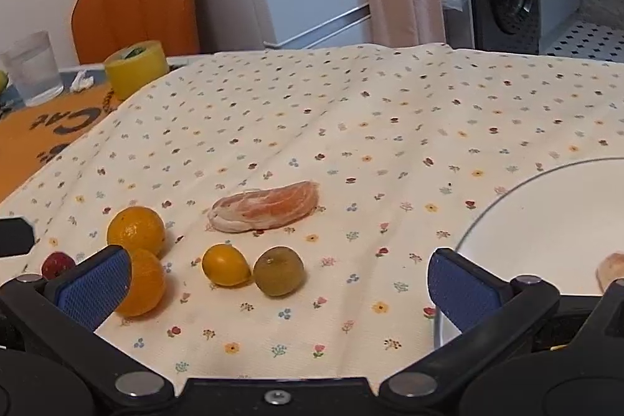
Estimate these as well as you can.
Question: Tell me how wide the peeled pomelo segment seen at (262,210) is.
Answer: ~25 millimetres

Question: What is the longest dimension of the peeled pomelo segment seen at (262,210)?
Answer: ~73 millimetres

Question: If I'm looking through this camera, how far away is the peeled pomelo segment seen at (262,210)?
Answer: ~288 millimetres

